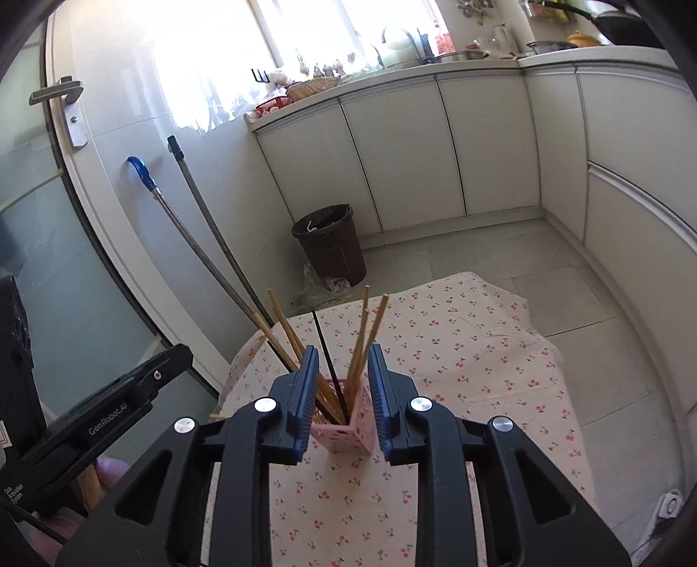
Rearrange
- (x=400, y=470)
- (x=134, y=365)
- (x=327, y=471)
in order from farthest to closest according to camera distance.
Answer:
(x=134, y=365) → (x=327, y=471) → (x=400, y=470)

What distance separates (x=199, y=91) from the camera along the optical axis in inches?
26.48

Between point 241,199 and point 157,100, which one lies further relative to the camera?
point 241,199

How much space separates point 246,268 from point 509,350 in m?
0.82

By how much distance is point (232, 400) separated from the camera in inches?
19.14

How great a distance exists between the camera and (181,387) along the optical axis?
444mm

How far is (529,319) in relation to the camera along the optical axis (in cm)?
44.9

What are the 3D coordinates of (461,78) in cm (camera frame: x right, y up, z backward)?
(46.7, 82.7, -74.0)

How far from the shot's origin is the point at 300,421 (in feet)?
0.26

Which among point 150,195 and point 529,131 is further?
point 529,131

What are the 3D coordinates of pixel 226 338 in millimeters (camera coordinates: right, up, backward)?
(-343, -147, -724)

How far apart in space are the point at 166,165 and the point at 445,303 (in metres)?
0.79

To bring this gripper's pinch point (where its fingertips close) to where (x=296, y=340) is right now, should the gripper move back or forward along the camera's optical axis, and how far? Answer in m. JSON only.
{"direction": "forward", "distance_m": 0.204}

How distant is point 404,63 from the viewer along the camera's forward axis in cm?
101.4

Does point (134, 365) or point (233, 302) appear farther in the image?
point (233, 302)

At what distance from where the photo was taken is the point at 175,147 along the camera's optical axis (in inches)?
19.12

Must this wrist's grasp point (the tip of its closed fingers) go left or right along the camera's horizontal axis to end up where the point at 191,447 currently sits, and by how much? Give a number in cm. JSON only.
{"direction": "left", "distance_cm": 4.5}

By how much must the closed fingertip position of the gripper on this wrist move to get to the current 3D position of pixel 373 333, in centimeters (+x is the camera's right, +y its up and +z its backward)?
(3.2, -1.4, -17.1)

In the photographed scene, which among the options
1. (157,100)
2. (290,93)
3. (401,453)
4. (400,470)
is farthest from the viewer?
(290,93)

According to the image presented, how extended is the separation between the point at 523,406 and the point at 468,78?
43.99 inches

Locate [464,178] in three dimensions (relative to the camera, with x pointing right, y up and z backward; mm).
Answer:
(521, 474, -1010)

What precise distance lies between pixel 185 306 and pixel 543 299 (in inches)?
42.16

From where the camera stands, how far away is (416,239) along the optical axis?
1.26 meters

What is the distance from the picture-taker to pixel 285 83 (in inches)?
49.49

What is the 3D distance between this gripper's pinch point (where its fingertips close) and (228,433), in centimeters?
7.3

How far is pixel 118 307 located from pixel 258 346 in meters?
0.36

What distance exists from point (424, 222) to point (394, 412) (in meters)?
1.21
